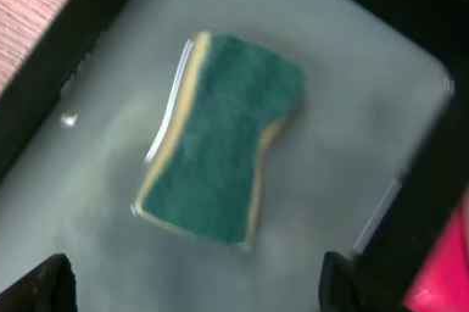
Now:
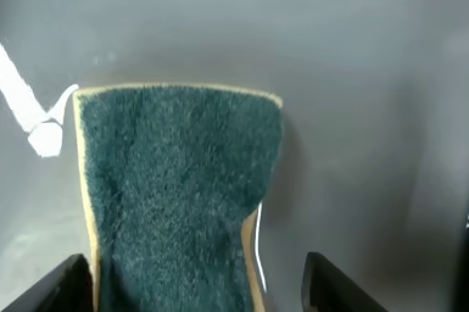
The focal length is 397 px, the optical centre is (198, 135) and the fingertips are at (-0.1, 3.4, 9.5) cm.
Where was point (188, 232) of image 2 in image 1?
[239, 118]
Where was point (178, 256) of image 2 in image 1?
[230, 127]
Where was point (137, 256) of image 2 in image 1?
[209, 120]
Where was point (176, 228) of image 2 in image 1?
[235, 114]
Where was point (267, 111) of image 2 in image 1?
[304, 73]
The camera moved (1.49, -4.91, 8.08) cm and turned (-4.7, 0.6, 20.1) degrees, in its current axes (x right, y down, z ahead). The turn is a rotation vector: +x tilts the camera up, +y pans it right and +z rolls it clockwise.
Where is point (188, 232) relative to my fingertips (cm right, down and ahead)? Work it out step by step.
Match in image 1: (239, 118)
Lens distortion: small
Without the rotation = (239, 118) rotated by (4.7, -0.6, -20.1) degrees = (221, 73)
Parallax in y = 73 - 232 = -159 px
Pixels from centre = 73 - 135 = -62 px
Depth = (focal length * move down - pixels from centre * move ahead) / parallax = (397 * (-4.91) - (-62) * 8.08) / (-159) = (-1949.27 - (-500.96)) / (-159) = -1448.31 / (-159) = 9.1 cm
Right of the camera = (x - centre x) * depth / focal length = (188 - 198) * 9.1 / 397 = -0.2 cm
Down from the camera = (y - centre y) * depth / focal length = (232 - 135) * 9.1 / 397 = 2.2 cm
From the fingertips = (right, down, depth) - fingertips = (-0.2, 2.2, 9.1) - (-0.1, 3.4, 9.5) = (-0.1, -1.2, -0.4) cm
Would closing now pinch that exact spot? maybe
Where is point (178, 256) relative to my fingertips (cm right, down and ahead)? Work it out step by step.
Match in image 1: (230, 127)
Lens distortion: small
Without the rotation = (230, 127) rotated by (4.7, -0.6, -20.1) degrees = (216, 85)
Parallax in y = 85 - 256 = -171 px
Pixels from centre = 85 - 135 = -50 px
Depth = (focal length * move down - pixels from centre * move ahead) / parallax = (397 * (-4.91) - (-50) * 8.08) / (-171) = (-1949.27 - (-404)) / (-171) = -1545.27 / (-171) = 9.0 cm
Right of the camera = (x - centre x) * depth / focal length = (178 - 198) * 9.0 / 397 = -0.5 cm
Down from the camera = (y - centre y) * depth / focal length = (256 - 135) * 9.0 / 397 = 2.7 cm
From the fingertips = (right, down, depth) - fingertips = (-0.5, 2.7, 9.0) - (-0.1, 3.4, 9.5) = (-0.4, -0.7, -0.5) cm
Would closing now pinch that exact spot? yes
